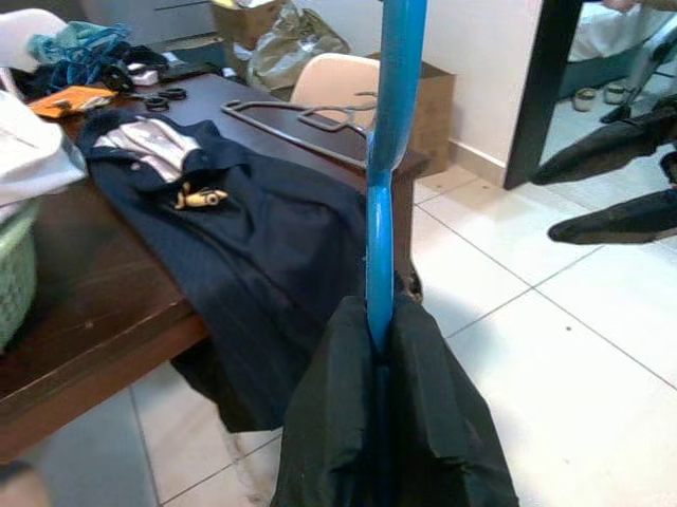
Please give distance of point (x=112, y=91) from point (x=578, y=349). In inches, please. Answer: 47.6 inches
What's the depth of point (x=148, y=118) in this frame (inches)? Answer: 21.1 inches
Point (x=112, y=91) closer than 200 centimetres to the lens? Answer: yes
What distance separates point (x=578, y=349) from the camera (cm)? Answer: 111.2 centimetres
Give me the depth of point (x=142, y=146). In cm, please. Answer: 51.6 centimetres
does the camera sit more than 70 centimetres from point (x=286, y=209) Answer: no
